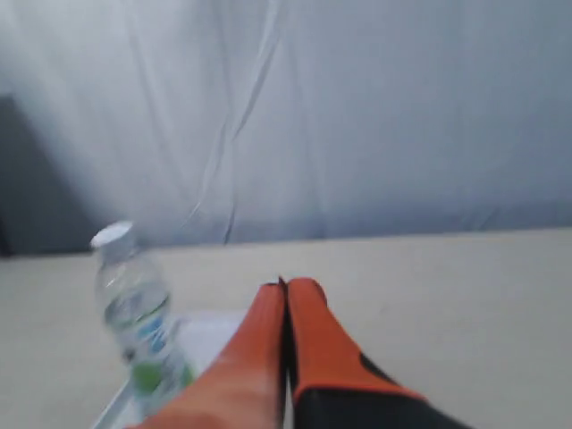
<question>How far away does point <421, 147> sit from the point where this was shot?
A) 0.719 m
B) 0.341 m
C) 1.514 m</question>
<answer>A</answer>
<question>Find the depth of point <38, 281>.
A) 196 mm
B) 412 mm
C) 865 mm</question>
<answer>C</answer>
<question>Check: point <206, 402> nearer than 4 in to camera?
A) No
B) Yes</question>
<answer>B</answer>
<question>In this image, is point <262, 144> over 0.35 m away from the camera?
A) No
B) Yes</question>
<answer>B</answer>
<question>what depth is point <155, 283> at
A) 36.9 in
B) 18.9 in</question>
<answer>B</answer>
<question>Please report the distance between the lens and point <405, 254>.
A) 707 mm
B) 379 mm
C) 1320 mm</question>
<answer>A</answer>
